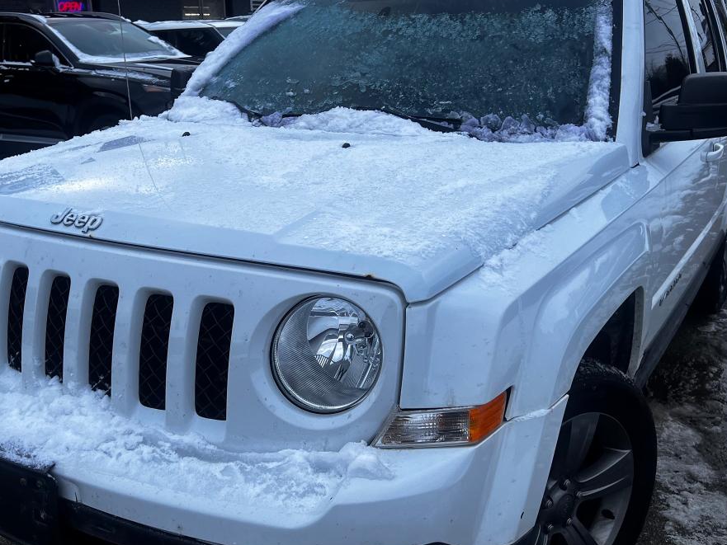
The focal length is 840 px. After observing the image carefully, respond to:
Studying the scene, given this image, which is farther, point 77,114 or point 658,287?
point 77,114

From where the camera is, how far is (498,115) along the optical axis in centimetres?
273

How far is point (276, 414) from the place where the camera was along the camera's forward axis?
1.75m

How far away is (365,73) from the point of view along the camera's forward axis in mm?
3017

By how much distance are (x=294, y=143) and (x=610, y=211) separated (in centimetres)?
100

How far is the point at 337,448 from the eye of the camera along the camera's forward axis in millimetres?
1725

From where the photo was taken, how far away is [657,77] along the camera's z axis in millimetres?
3047

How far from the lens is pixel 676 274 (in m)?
3.16

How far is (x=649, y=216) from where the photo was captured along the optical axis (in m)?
2.64

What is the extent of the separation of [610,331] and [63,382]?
5.07 feet

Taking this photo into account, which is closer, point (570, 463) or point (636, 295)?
point (570, 463)

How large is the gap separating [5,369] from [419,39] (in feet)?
5.88

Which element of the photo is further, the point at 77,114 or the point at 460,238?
the point at 77,114

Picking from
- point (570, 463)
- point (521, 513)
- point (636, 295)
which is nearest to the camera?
point (521, 513)

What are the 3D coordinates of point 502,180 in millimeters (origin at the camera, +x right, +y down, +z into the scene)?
(366, -241, 2224)

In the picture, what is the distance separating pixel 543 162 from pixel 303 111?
1.00m

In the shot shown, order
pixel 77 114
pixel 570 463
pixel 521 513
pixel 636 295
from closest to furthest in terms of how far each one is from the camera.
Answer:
pixel 521 513 → pixel 570 463 → pixel 636 295 → pixel 77 114

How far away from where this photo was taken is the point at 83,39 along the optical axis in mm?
8646

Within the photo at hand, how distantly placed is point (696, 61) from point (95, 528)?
312 centimetres

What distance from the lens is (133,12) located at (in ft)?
53.6

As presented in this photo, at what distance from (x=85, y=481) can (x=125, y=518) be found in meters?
0.12

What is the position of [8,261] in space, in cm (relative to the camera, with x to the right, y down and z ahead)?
(-89, -3, 209)

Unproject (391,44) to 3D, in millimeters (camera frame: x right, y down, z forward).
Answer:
(101, -828, 3059)
